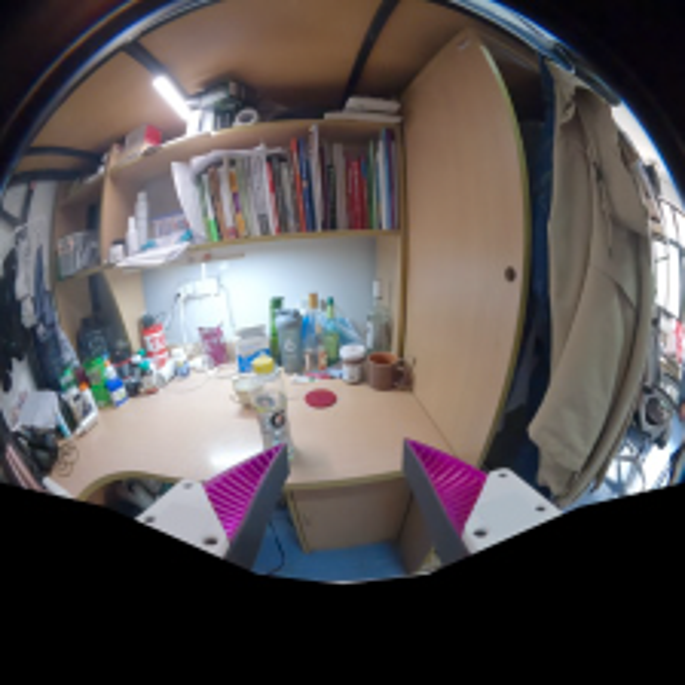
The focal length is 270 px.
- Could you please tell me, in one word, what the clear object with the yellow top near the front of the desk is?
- Bottle
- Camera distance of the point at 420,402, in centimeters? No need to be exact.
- 76 cm
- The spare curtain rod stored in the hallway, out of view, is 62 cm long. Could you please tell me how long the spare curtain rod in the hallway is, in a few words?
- It is 62 cm long.
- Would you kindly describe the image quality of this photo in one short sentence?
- The photo is a slightly blurry, low-resolution fisheye view with dark borders.
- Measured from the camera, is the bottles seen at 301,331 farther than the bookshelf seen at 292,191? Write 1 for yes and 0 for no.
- 1
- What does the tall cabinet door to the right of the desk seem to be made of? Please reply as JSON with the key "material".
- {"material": "wood"}
